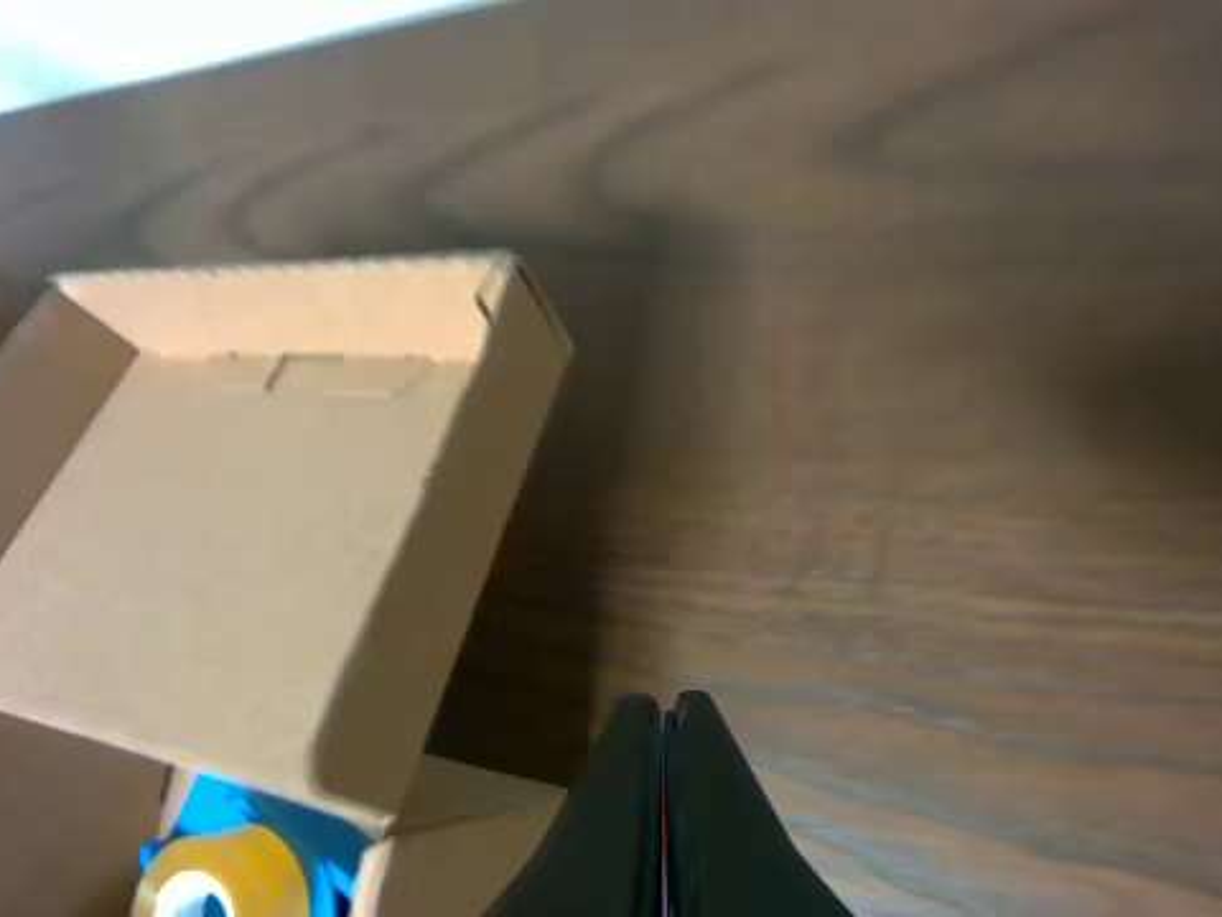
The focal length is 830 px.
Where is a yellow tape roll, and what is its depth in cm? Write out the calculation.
Pixel: (238, 867)
Edges: (146, 871), (301, 871)
Apparent span = 301 - 146 = 155 px
Physical span ~ 5.0 cm
Distance from the camera = focal length * physical span / apparent span = 830 * 5.0 / 155 = 26.8 cm
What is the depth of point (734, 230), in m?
0.300
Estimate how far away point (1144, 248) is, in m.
0.244
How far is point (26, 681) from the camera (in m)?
0.240
